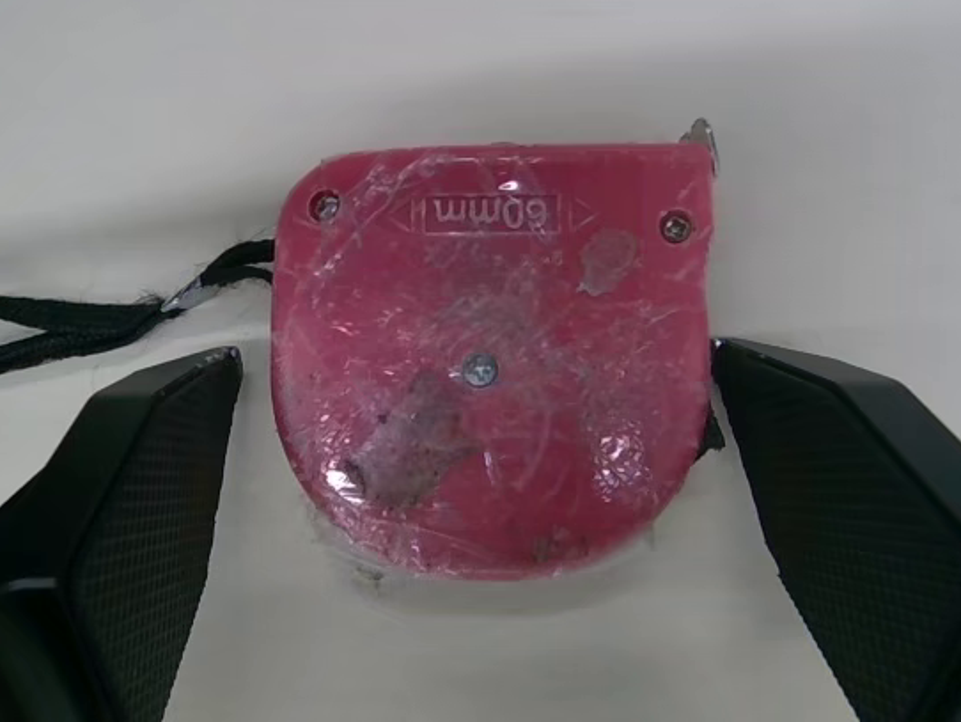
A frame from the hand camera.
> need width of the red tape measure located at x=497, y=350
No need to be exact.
Just about 6 cm.
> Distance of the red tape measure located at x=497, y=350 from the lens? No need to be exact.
9 cm, roughly.
